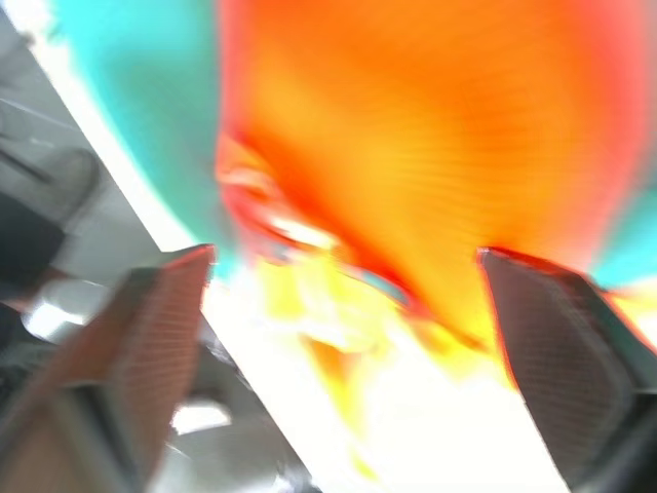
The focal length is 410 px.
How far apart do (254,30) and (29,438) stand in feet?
0.385

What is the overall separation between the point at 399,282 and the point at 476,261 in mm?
25

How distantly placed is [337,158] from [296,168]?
0.048ft

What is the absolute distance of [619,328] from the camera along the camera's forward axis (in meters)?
0.064

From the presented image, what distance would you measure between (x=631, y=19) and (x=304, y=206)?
93 millimetres

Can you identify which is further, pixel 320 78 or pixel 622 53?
pixel 320 78

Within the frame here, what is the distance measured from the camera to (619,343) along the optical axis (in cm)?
6.1

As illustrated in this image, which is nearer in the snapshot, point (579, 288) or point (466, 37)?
point (579, 288)

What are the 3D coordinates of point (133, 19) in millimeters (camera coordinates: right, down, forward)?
(-61, -74, 130)

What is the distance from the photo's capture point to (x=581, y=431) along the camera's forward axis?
6.5 cm

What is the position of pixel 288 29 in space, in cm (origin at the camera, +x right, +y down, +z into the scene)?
(-1.0, -6.4, 11.9)

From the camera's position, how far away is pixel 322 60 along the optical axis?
11.9cm

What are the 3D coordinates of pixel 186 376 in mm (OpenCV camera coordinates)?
(-29, 28, 86)

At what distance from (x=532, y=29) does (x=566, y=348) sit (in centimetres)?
7.4

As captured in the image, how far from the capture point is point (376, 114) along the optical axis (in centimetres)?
11.6

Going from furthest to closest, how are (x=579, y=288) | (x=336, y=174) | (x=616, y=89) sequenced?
(x=336, y=174) → (x=616, y=89) → (x=579, y=288)

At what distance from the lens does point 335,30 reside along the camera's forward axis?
0.113m

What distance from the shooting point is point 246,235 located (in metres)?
0.139

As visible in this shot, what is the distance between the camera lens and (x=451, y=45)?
10.2cm

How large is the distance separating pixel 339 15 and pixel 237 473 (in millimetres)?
376

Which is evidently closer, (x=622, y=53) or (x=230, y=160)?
(x=622, y=53)

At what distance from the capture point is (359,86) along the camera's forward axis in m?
0.117

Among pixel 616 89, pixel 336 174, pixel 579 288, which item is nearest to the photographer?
pixel 579 288
